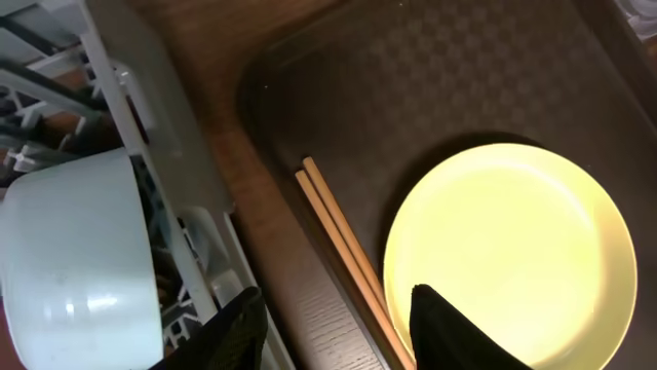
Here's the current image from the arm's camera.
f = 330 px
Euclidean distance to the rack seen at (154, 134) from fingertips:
13.7 centimeters
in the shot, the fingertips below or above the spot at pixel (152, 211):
below
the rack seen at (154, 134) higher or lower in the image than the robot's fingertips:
higher
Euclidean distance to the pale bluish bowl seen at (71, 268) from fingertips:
10.5 centimeters
